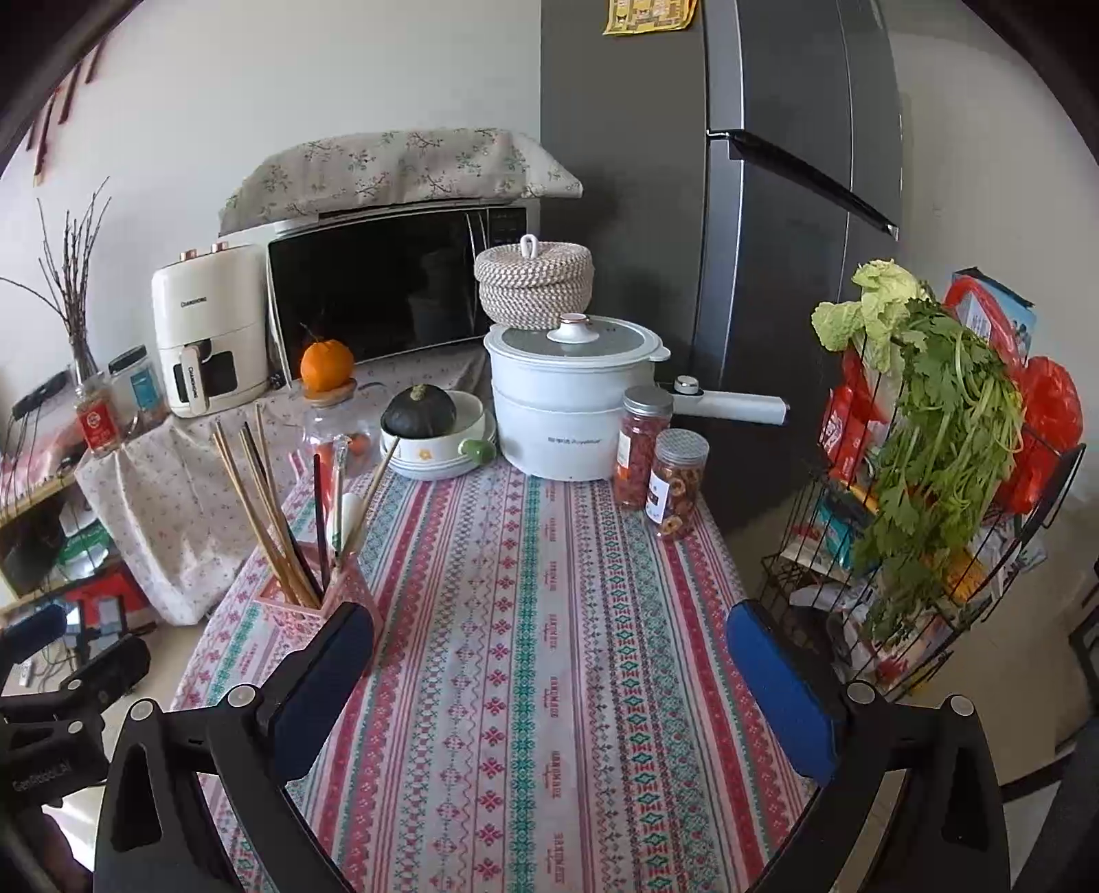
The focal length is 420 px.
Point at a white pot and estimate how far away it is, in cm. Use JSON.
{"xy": [558, 385], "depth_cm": 47.2}
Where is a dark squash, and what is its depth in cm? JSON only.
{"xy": [421, 411], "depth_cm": 53.9}
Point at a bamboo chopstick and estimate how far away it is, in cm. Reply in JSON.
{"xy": [276, 562], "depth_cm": 29.6}
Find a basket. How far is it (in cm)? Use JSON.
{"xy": [532, 280], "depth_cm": 48.6}
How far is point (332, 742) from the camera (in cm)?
27.0
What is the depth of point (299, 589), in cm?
30.6
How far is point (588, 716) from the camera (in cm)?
30.8
